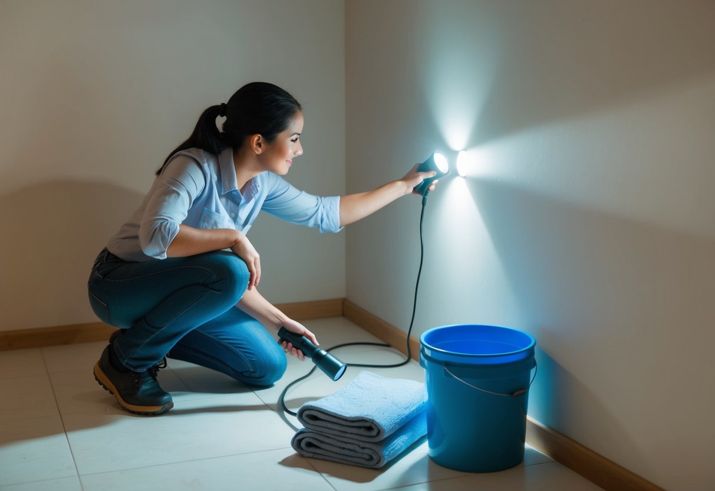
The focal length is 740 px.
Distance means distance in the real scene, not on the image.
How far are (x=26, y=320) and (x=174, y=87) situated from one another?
1.00m

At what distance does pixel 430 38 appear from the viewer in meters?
2.24

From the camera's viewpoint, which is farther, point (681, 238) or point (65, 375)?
point (65, 375)

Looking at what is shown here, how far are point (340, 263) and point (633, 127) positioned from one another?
178cm

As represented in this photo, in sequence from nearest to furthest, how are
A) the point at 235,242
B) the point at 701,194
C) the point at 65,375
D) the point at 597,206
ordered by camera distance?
the point at 701,194
the point at 597,206
the point at 235,242
the point at 65,375

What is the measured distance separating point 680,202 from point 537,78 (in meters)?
0.51

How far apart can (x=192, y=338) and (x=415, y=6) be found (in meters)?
1.24

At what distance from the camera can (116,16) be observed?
260cm

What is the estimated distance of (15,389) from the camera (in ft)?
7.21

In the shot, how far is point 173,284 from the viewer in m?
1.92

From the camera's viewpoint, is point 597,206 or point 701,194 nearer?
point 701,194

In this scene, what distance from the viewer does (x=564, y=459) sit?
5.50ft

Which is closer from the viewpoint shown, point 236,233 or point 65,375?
point 236,233

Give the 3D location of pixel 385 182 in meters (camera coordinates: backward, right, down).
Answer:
(-2.63, 0.10, -0.23)

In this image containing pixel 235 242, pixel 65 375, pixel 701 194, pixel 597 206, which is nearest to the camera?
pixel 701 194

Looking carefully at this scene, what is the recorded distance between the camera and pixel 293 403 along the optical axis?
2.06 m

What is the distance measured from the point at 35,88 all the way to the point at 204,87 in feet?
1.91

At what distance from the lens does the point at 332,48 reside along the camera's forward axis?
2.93 metres

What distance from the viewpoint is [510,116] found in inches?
71.7

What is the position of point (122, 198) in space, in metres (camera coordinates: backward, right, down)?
(-2.70, -0.86, -0.17)

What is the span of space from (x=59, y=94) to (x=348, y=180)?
3.66 feet

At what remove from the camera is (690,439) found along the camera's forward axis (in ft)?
4.45

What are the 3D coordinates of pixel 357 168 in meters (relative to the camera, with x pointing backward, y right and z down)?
(-2.89, 0.00, -0.30)
